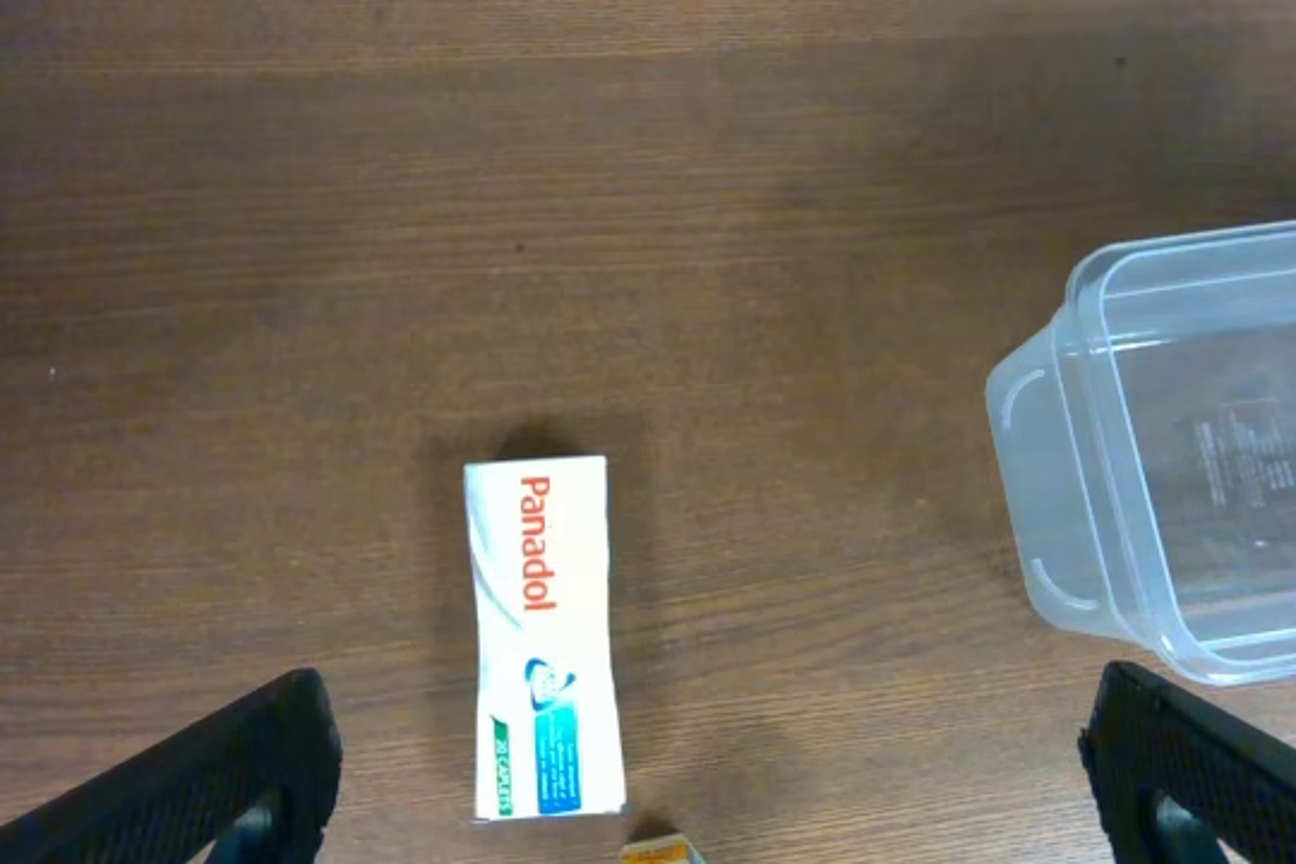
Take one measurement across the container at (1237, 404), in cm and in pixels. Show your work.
Actual span ≈ 13.6 cm
Edge pixels: (1226, 230), (1282, 676)
Apparent span = √((1282 - 1226)² + (676 - 230)²) = 450 px
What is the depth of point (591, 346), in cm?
32.3
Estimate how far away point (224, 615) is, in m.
0.290
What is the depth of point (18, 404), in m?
0.300
